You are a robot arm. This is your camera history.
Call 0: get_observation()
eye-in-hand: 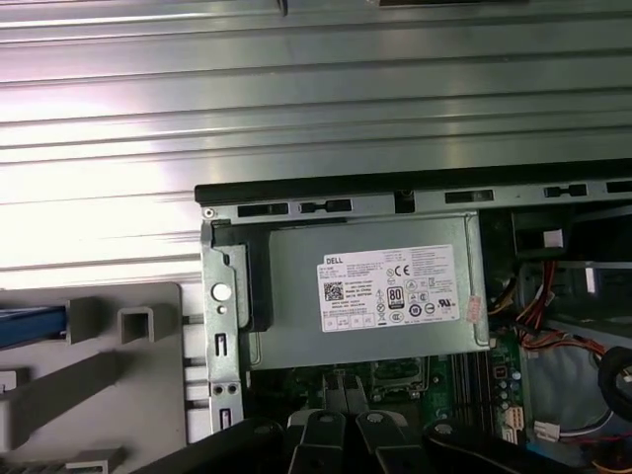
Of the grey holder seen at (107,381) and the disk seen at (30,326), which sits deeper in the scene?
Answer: the grey holder
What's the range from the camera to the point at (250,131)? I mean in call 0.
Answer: 38.1cm
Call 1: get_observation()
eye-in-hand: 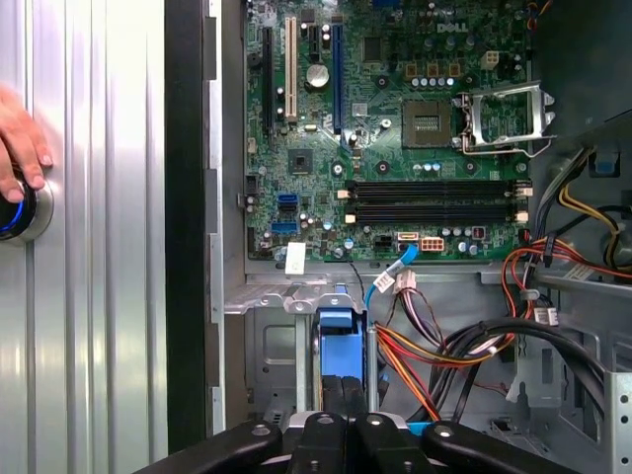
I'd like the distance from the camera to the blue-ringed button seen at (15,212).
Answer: 34.4cm
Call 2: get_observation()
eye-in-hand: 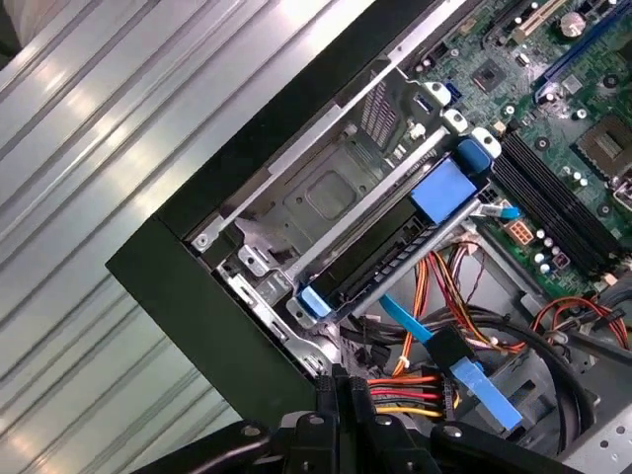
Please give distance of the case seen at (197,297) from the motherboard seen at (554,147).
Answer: 31.0cm
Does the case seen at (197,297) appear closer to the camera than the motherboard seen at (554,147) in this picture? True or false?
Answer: true
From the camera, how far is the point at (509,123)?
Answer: 30.5cm
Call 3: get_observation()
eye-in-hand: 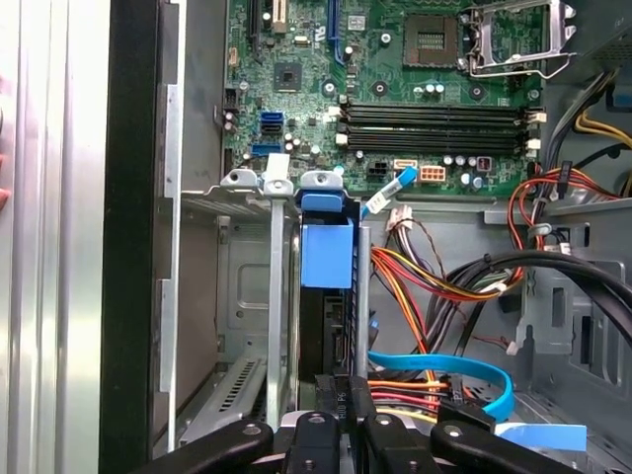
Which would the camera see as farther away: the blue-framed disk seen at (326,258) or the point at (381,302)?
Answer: the point at (381,302)
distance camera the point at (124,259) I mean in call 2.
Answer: 18.4cm
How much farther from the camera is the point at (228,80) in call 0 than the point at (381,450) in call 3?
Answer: 28.8cm
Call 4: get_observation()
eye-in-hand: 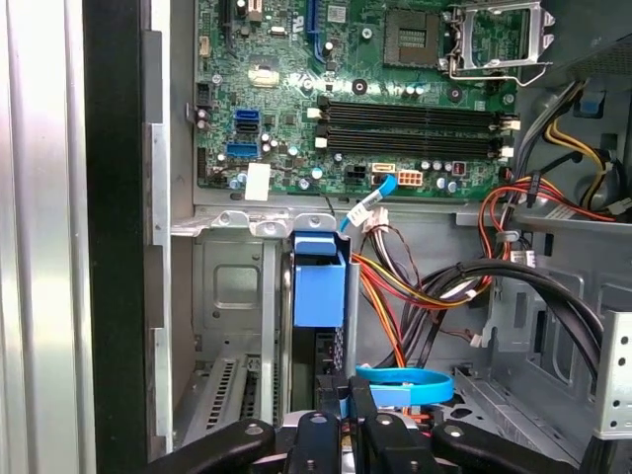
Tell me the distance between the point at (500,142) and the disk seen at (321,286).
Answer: 20.9cm
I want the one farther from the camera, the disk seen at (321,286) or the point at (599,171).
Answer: the point at (599,171)
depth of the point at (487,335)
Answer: 28.1cm
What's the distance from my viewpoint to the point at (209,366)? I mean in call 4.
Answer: 30.4cm
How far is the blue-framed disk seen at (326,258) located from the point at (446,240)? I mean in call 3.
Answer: 18.2cm
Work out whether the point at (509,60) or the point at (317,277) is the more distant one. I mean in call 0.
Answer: the point at (509,60)
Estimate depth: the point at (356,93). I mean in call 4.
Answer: 29.5cm
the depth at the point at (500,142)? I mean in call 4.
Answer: 29.1cm
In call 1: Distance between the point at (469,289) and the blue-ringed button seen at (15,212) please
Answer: 41.2cm
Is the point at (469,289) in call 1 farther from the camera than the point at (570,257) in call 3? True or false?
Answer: true
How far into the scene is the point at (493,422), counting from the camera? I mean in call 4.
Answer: 26.4cm
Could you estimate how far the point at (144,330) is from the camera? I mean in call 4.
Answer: 14.4cm
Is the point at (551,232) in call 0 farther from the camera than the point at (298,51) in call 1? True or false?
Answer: false
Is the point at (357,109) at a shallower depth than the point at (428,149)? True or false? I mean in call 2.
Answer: false
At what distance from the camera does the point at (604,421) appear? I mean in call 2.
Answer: 18.5cm
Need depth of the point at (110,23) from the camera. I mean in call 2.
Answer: 36.1cm
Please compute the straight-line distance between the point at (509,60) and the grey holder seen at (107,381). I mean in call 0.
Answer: 49.3cm
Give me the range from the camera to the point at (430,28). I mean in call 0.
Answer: 39.1cm
